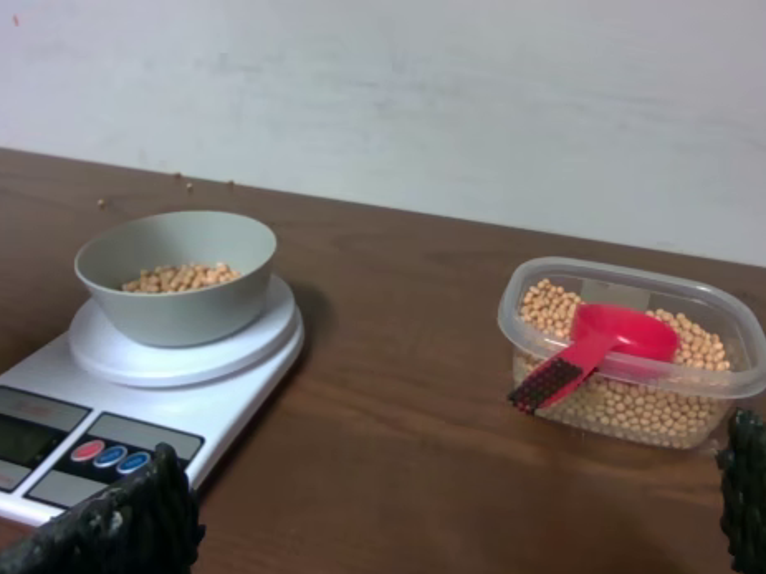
<question>Is the 3 inches finger gap too small to fit the bowl @ (177, 320)?</question>
<answer>yes</answer>
<question>Holding the camera still, in which sideways direction must the bowl @ (177, 320) be moved to be centred in the image?</question>
<answer>right</answer>
<question>Going from the red scoop @ (612, 328) to the bowl @ (177, 320), what are the camera-frame left/right, up/down and forward/back distances?</question>
<answer>left by 10.1 inches, up by 0.2 inches, back by 0.5 inches</answer>
